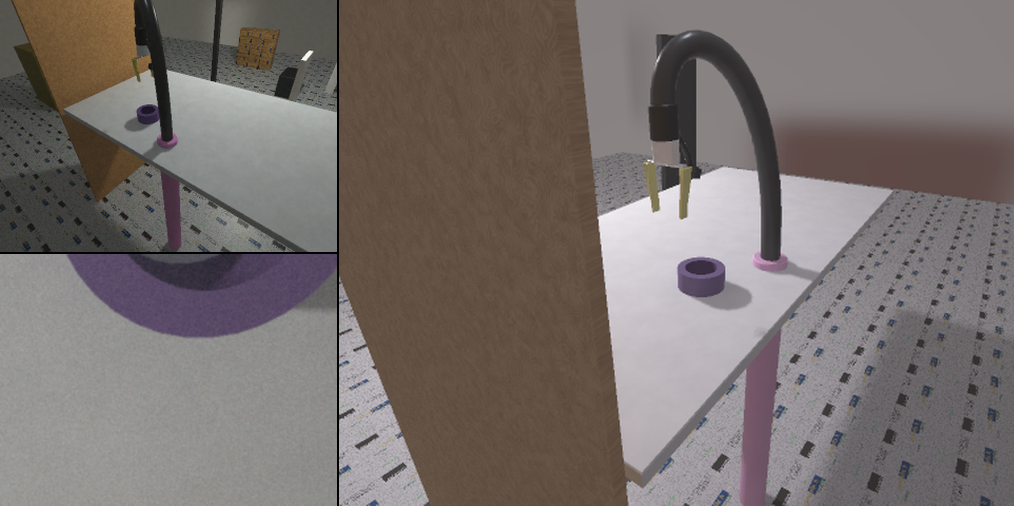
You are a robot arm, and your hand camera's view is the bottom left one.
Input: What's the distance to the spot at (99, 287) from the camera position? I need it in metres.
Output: ~0.20 metres
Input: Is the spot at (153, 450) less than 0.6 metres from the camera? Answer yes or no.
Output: yes
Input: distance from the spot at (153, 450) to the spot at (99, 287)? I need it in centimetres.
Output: ~11 centimetres
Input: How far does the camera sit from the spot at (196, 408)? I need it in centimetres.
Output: ~28 centimetres
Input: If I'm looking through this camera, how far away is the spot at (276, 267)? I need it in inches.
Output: ~8 inches
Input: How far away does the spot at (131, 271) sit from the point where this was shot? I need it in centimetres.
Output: ~20 centimetres
